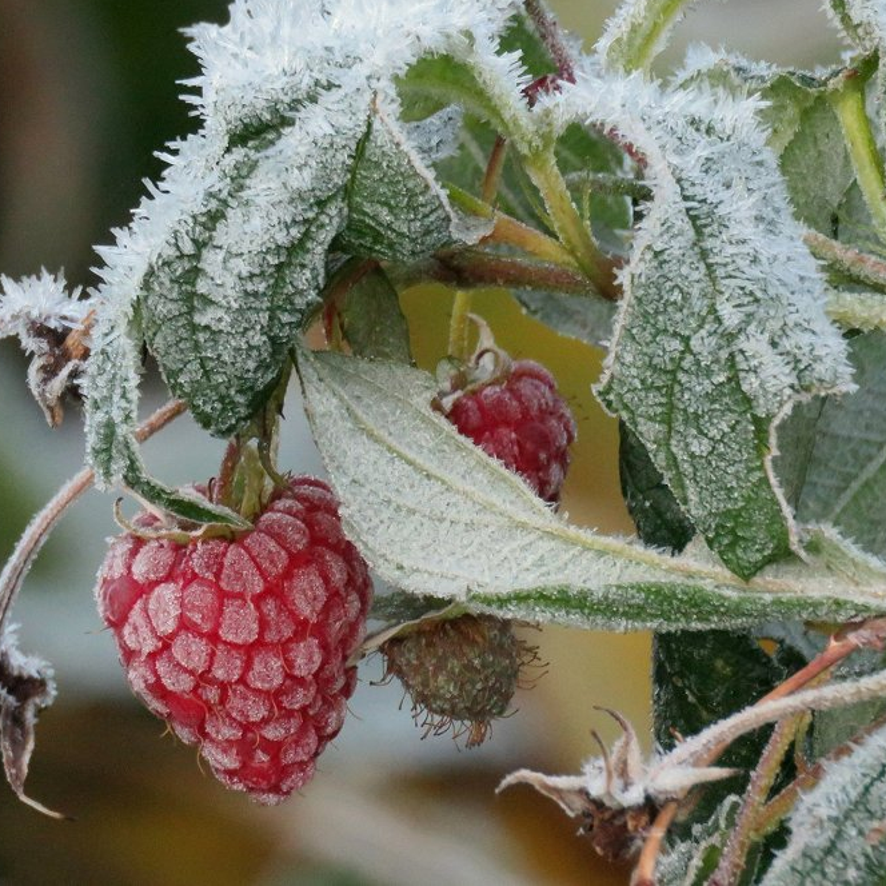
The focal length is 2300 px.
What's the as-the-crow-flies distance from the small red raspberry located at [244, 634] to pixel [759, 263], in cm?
4.6 cm
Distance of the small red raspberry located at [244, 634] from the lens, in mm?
159 mm
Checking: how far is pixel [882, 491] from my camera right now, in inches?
6.7 in
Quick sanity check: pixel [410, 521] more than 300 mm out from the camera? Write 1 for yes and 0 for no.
0
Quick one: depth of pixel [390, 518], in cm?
15.1 cm
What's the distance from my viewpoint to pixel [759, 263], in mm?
140 mm
